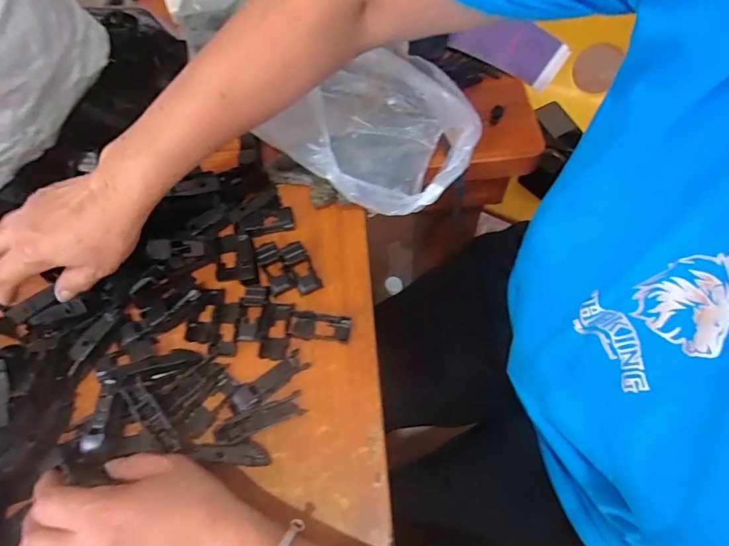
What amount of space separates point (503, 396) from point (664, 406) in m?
0.277

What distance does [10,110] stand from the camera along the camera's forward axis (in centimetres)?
36.7

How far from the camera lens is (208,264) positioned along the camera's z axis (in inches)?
17.28

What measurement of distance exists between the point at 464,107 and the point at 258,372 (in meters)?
0.320

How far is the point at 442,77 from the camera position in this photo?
451mm

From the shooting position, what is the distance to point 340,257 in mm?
432

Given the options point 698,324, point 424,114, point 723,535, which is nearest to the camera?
point 723,535

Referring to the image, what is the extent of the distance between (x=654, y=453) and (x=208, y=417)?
318mm

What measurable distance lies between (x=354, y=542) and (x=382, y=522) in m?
0.024

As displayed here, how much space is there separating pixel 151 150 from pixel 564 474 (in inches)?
17.70

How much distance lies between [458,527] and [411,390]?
0.152m

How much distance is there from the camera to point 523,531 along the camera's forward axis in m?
0.448

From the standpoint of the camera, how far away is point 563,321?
1.053 ft

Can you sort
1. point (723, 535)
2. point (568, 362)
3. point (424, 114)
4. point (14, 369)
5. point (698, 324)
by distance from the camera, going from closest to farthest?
point (723, 535) < point (698, 324) < point (568, 362) < point (14, 369) < point (424, 114)

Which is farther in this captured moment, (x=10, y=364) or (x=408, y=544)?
(x=408, y=544)

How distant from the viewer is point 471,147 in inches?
17.94

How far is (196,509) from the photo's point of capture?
28.8 centimetres

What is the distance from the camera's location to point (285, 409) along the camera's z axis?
373mm

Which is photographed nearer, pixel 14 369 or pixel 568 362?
pixel 568 362

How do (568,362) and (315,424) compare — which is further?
(315,424)

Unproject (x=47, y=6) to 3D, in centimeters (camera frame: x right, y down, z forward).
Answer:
(-27.6, -23.2, 39.1)

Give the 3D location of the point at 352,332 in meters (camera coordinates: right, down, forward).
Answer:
(-0.010, 0.052, 0.397)

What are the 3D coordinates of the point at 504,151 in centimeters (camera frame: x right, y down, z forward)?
(14.9, -13.0, 47.8)
